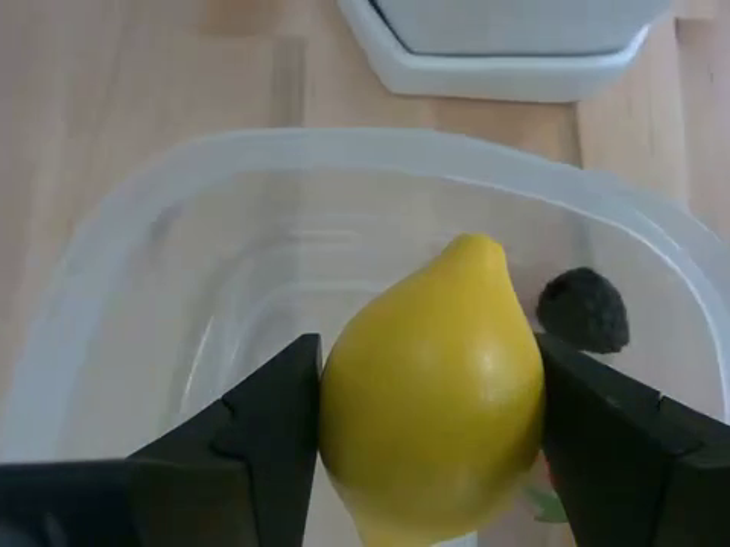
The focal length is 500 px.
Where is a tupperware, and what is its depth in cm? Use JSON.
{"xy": [134, 242], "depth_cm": 15.8}
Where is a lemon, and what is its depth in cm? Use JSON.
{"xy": [429, 386], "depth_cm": 8.4}
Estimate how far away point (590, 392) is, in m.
0.081
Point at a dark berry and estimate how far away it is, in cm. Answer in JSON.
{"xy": [584, 309], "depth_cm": 13.5}
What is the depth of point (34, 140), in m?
0.163
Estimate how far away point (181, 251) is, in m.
0.158
